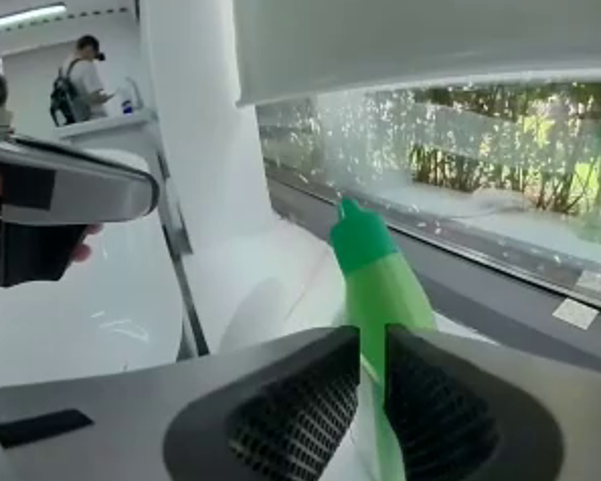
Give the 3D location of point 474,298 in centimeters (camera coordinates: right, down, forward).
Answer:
(22.2, 8.4, 36.5)

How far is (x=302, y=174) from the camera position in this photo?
107.5 centimetres

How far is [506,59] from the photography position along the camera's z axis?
5.24 inches

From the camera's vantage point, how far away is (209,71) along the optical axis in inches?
24.84

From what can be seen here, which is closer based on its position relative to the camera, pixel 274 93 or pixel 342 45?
pixel 342 45

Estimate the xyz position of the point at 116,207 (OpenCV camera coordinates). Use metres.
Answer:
(-0.096, -0.014, 0.152)

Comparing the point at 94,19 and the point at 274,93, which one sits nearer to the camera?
the point at 274,93

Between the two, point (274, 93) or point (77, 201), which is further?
point (274, 93)

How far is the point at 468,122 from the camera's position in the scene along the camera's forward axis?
1.630 feet

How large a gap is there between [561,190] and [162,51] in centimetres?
83.4

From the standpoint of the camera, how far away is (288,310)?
51.2 centimetres

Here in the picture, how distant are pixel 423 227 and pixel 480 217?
0.107 m

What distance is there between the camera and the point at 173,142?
670mm

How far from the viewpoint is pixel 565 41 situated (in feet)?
0.326

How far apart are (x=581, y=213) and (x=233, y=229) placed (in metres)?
0.742

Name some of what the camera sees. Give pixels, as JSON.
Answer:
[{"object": "window", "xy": [579, 160]}]

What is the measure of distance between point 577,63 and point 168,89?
2.376ft

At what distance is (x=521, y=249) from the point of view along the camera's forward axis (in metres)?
0.386
